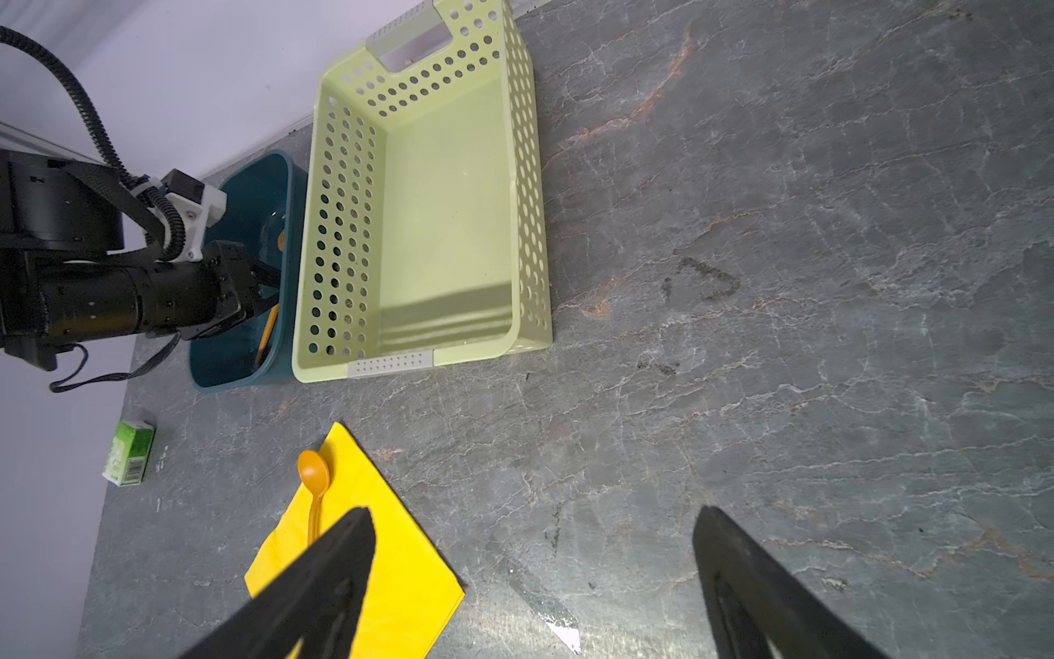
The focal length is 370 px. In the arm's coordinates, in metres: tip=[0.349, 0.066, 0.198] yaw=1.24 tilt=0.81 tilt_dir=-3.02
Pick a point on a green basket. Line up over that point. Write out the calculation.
Green basket: at (422, 264)
Where the gripper would land: (641, 454)
Offset right in the image ≈ -0.199 m
Offset up in the image ≈ 0.164 m
Image right, in the arm's axes = (cos(yaw), sin(yaw)) = (cos(1.24), sin(1.24)) = (0.325, 0.946)
Image up, in the arm's axes = (-sin(yaw), cos(yaw)) = (-0.946, 0.325)
Move = offset right × image right + offset up × image up = -0.199 × (0.325, 0.946) + 0.164 × (-0.946, 0.325) = (-0.220, -0.135) m
New position = tip + move = (0.349, 0.066) + (-0.220, -0.135) = (0.129, -0.069) m
Distance to move = √((-0.220)² + (-0.135)²) = 0.258 m
Lined up before the move (within 0.02 m)? 0.258 ≥ 0.02, so no
